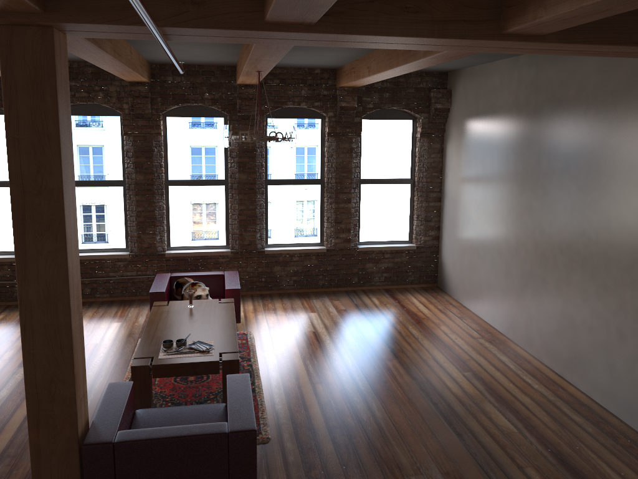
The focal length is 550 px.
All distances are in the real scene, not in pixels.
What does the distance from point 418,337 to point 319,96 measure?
3.73 metres

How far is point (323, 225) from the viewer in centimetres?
867

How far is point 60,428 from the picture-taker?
136 inches

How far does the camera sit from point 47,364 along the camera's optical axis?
3.38 metres

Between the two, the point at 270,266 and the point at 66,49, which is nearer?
the point at 66,49

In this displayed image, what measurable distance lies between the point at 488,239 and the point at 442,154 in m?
1.93

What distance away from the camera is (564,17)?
293cm

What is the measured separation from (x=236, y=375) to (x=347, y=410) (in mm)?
1237

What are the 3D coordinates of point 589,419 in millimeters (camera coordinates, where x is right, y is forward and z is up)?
(2405, 4904, -1824)

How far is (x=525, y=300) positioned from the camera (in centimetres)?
641

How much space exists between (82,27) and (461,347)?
522 cm

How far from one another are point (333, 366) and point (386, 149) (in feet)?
12.9

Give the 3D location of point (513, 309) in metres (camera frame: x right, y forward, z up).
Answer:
(2.36, 6.68, -1.15)

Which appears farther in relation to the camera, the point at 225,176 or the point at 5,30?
the point at 225,176

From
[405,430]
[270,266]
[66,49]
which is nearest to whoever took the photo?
[66,49]

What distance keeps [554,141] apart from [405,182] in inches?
126

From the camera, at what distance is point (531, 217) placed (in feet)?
20.6

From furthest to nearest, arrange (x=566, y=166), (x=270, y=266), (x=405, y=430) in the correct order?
(x=270, y=266) → (x=566, y=166) → (x=405, y=430)

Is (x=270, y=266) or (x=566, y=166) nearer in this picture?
(x=566, y=166)

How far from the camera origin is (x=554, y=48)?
377 cm

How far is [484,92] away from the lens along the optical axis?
24.0ft

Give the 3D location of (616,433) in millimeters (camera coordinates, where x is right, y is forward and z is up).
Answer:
(2527, 4688, -1860)

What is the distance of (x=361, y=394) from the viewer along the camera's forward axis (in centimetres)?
532
